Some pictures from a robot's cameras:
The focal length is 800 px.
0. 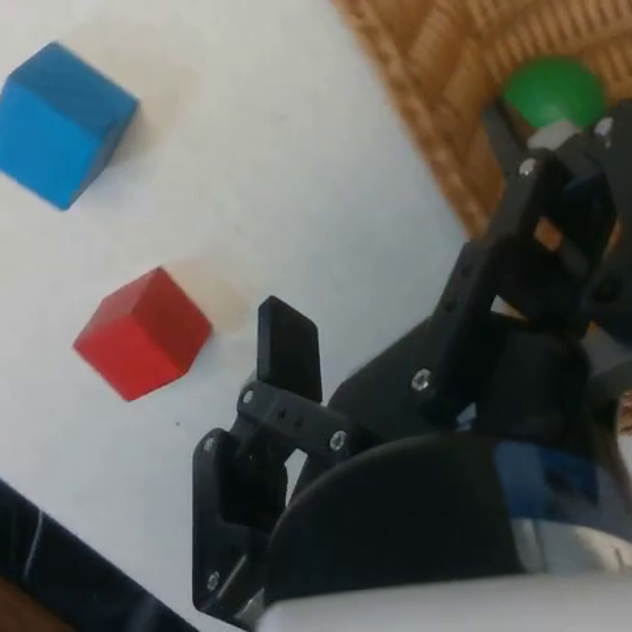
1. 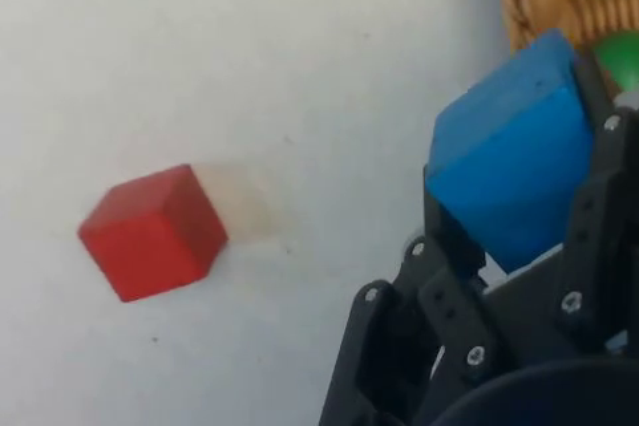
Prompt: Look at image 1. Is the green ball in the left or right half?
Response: right

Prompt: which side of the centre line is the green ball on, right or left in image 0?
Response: right

